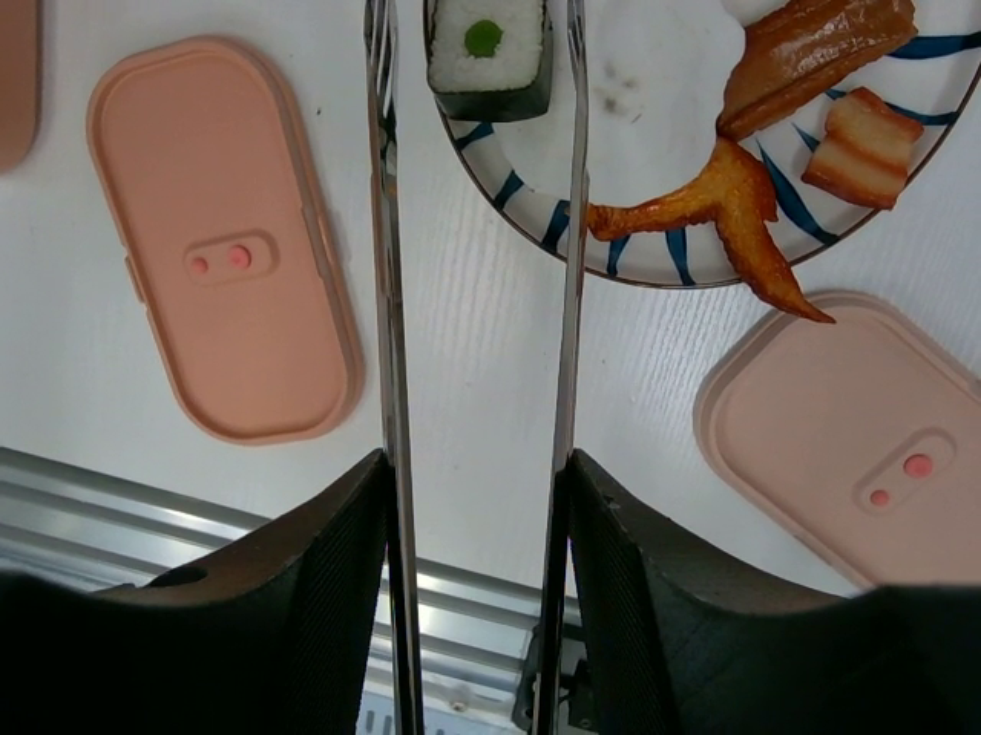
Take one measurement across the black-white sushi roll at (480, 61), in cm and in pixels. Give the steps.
Physical size ≈ 4.4 cm
Opposite edges: (429, 61), (552, 61)
Size in the image = 552 − 429 = 123 px
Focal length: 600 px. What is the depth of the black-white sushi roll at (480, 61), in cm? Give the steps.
Distance from the camera = focal length × physical size / size in the image = 600 × 4.4 / 123 = 21.5 cm
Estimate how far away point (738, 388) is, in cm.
26.7
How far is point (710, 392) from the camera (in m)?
0.271
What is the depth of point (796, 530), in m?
0.282
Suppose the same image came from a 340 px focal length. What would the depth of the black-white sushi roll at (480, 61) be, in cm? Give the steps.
Distance from the camera = focal length × physical size / size in the image = 340 × 4.4 / 123 = 12.2 cm
